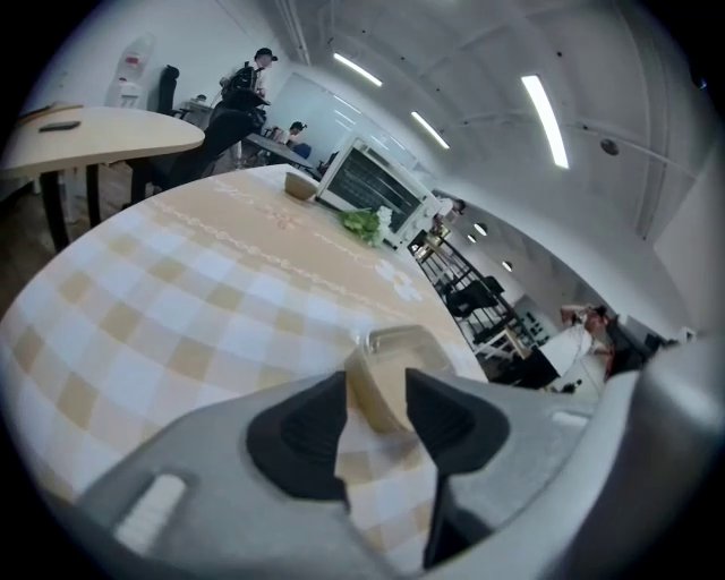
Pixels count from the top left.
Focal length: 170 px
Q1. Is the camera more than 1 m away from point x=485, y=282?
A1. yes

Q2. What distance is point x=450, y=186 from the camera at? Use a full sentence.
A2. The z-distance from the camera to point x=450, y=186 is 5.07 m.

Q3. From this vantage point, how far off is point x=381, y=438? Use a full sentence.
A3. The distance between the lens and point x=381, y=438 is 0.15 m.

Q4. Pick the farther one: point x=437, y=156 or point x=323, y=293. Use a full sentence.
A4. Of point x=437, y=156 and point x=323, y=293, the one sitting further away is point x=437, y=156.

Q5. camera to point x=409, y=146 distance pls
Use a full sentence.
A5. The camera sees point x=409, y=146 at a depth of 4.39 m.

Q6. Work out how far point x=454, y=334 is from the camera's viewpoint. Use a full sentence.
A6. From the viewpoint of this photo, point x=454, y=334 is 0.52 m away.

